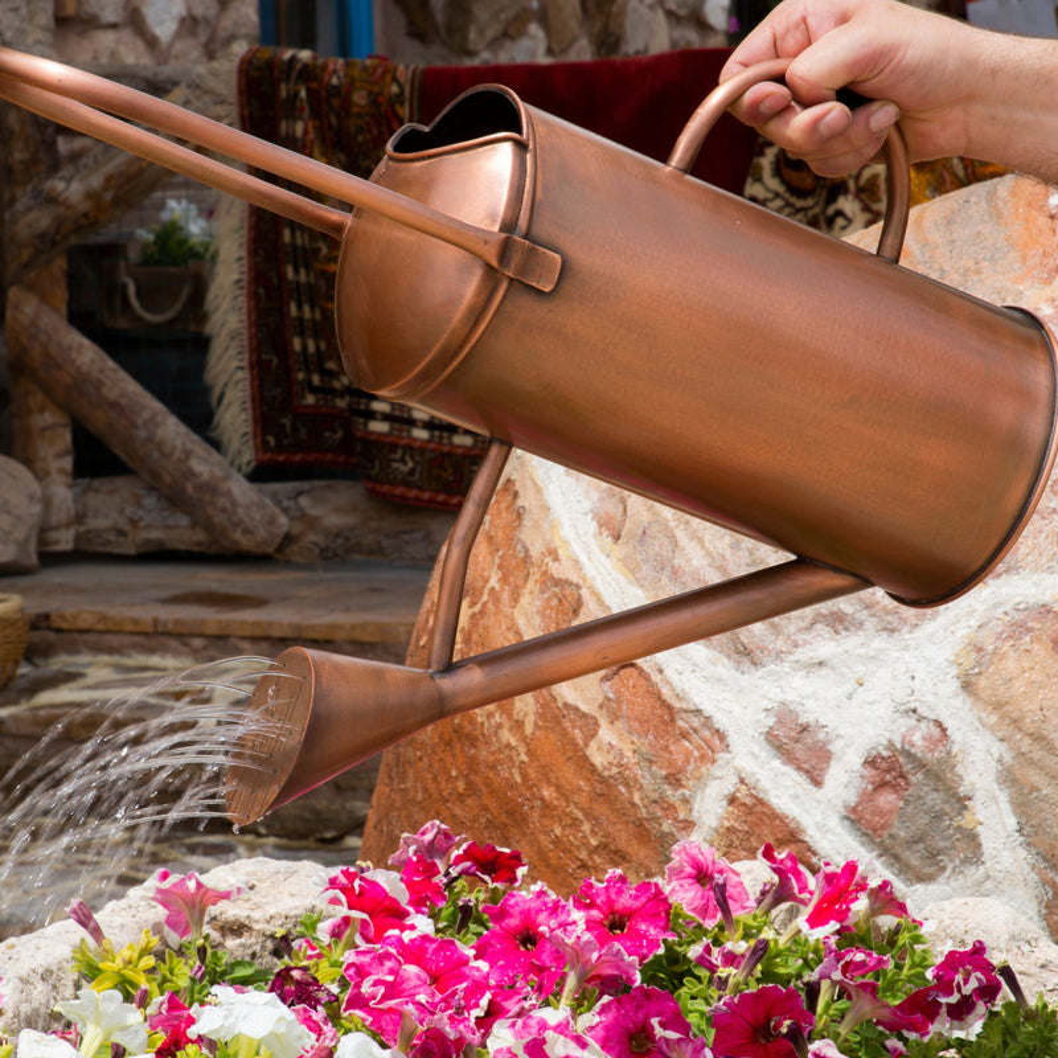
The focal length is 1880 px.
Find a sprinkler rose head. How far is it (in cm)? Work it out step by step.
Pixel: (320, 724)
Opposite edges: (225, 782), (423, 671)
Size in the image = sqrt((423 - 225)^2 + (782 - 671)^2) = 227 px
Actual size ≈ 11.0 cm
Depth = focal length * actual size / size in the image = 1880 * 11.0 / 227 = 91.1 cm
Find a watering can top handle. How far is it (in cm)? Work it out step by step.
Pixel: (769, 74)
Opposite edges: (702, 103), (909, 201)
Size in the image = sqrt((909 - 702)^2 + (201 - 103)^2) = 229 px
Actual size ≈ 11.7 cm
Depth = focal length * actual size / size in the image = 1880 * 11.7 / 229 = 96.1 cm
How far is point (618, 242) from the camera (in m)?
0.911
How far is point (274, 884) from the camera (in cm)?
121.7
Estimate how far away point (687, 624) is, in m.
0.956
